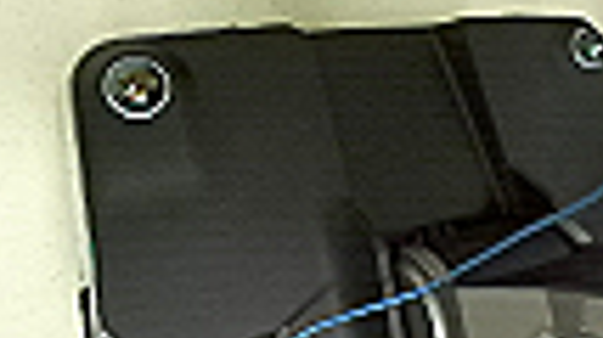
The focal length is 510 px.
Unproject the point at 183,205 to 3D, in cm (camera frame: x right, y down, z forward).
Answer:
(-9.9, 3.1, 45.4)

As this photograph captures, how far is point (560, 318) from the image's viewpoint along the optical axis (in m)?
0.310

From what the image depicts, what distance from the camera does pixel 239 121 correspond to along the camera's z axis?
47.6cm

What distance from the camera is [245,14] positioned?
789mm

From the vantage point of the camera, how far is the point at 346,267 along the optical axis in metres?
0.458

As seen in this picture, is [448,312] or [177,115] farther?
[177,115]

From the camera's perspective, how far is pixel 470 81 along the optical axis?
568 millimetres

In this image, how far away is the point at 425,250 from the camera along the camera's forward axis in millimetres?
415

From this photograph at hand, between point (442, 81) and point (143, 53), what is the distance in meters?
0.328

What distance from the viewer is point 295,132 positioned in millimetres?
483

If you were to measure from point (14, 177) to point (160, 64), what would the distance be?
34.0cm

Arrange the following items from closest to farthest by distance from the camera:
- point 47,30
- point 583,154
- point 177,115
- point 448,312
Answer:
point 448,312 → point 177,115 → point 583,154 → point 47,30

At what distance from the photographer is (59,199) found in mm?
695

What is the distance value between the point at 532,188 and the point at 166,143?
38.1 cm

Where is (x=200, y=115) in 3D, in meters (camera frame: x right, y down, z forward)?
(-0.089, -0.048, 0.469)

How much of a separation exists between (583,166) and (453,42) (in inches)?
8.36

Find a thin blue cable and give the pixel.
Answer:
(510, 245)
